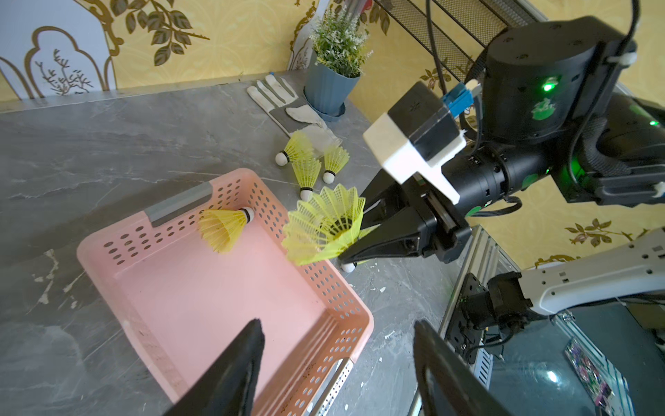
How much farther forward along the gripper's pointing direction is the pink perforated storage box near x=183, y=295 than the fingertips?
[A] 4.6 cm
[B] 16.2 cm
[C] 2.4 cm
[D] 8.6 cm
B

The gripper needs to line up with the pink perforated storage box near x=183, y=295; what side-to-side move does that take?
[A] 20.2 cm left
[B] 20.2 cm right
A

